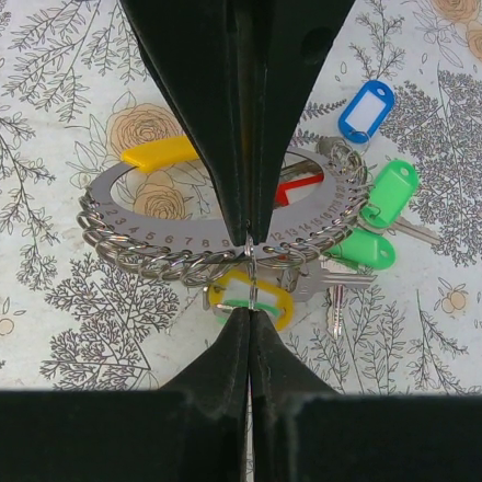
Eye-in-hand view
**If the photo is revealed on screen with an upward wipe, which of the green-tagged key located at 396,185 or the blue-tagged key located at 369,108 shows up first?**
the green-tagged key

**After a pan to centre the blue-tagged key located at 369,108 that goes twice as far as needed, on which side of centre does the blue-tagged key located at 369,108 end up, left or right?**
left

